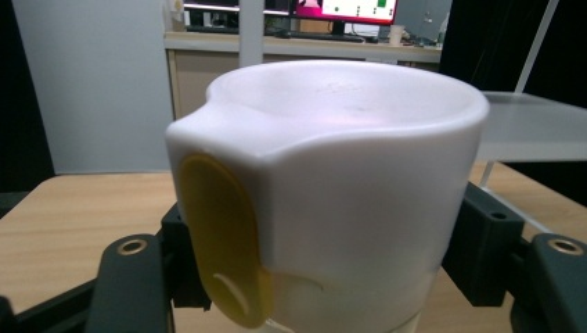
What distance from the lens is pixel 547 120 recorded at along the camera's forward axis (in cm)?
28.1

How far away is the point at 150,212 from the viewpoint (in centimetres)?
33.3

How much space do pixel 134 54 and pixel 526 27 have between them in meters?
1.607

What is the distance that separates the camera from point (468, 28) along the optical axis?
1.294 meters

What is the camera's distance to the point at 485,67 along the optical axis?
1314mm

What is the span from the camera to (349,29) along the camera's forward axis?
1.611 metres

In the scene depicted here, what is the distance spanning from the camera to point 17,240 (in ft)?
0.906

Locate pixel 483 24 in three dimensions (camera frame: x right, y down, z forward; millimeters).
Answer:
(816, -611, 1279)

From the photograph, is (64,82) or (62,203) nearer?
(62,203)

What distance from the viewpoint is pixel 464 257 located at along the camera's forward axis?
78mm

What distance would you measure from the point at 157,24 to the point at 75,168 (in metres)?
0.758

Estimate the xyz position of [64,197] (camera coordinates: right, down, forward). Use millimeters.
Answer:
(-266, 36, 346)

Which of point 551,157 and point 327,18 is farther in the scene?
point 327,18

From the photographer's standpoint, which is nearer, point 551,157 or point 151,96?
point 551,157

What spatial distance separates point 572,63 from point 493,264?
4.673 ft

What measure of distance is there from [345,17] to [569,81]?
37.93 inches

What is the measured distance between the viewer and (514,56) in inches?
50.30
